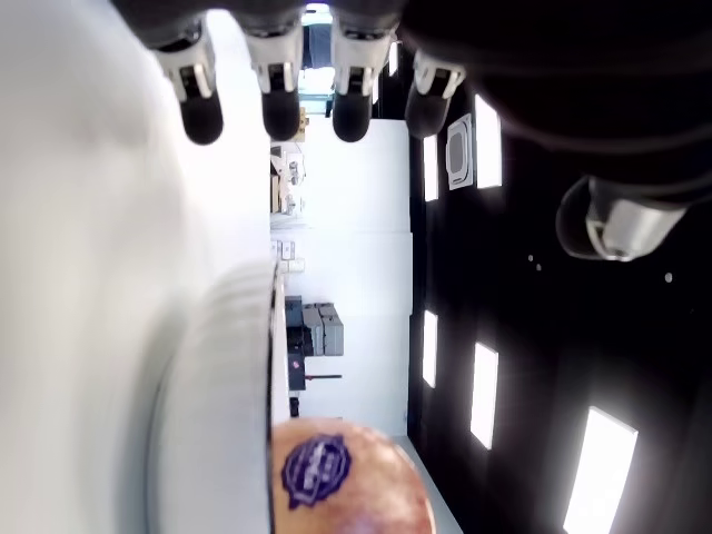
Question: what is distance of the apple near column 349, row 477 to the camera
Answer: about 0.133 m

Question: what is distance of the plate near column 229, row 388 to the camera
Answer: about 0.097 m

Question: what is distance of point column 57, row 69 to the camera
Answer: about 0.060 m

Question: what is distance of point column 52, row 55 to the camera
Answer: about 0.057 m

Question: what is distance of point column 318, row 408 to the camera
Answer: about 5.197 m

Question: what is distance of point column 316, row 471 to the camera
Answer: about 0.135 m

